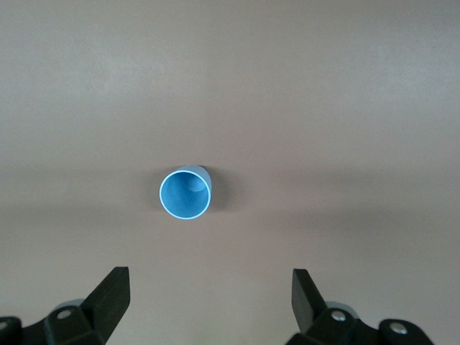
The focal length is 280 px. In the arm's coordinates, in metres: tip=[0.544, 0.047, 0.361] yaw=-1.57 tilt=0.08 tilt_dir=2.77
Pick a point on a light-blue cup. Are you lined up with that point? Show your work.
Light-blue cup: pixel (185, 188)
Going straight down, the gripper lands at: (230, 168)
Error right in the image ~ -0.083 m
Error up in the image ~ -0.038 m
Image right, in the arm's axes = (cos(yaw), sin(yaw)) = (cos(-1.57), sin(-1.57)) = (0.001, -1.000)
Image up, in the arm's axes = (-sin(yaw), cos(yaw)) = (1.000, 0.001)
Move = error right * image right + error up * image up = -0.083 * (0.001, -1.000) + (-0.038) * (1.000, 0.001) = (-0.038, 0.083) m
Goal = tip + move = (0.544, 0.047) + (-0.038, 0.083) = (0.506, 0.130) m
Length of the move = sqrt((-0.038)**2 + 0.083**2) = 0.091 m
Lined up (within 0.02 m)? 0.091 >= 0.02, so no
